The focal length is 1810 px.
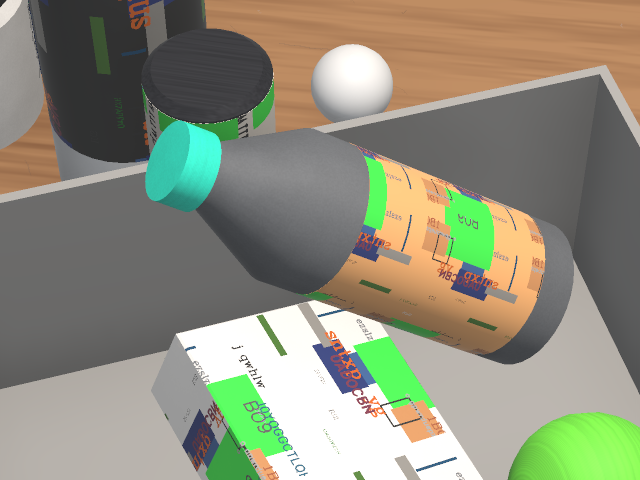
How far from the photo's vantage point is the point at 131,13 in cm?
75.2

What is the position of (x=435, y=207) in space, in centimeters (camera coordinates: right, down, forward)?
(4.3, -1.2, 66.9)

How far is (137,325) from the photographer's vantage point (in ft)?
2.556

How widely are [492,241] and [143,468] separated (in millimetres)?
185

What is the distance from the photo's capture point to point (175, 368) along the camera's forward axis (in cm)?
67.2

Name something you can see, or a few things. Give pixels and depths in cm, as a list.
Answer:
- bottle [372,236]: 65.1 cm

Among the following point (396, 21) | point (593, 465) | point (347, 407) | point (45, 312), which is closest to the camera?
point (593, 465)

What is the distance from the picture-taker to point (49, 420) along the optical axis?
77.5 cm

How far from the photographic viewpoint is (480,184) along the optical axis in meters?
0.773

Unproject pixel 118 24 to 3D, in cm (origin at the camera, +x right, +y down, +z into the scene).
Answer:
(-8.4, -9.0, 75.5)

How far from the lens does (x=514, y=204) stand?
78.9 cm

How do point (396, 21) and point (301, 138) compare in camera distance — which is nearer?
point (301, 138)

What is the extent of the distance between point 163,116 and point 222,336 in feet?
0.325

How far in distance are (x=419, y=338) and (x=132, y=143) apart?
0.507 ft

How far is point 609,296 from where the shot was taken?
79.1cm

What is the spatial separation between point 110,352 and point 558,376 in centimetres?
19.5

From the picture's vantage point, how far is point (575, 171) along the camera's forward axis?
78.4cm

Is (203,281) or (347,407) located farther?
(203,281)
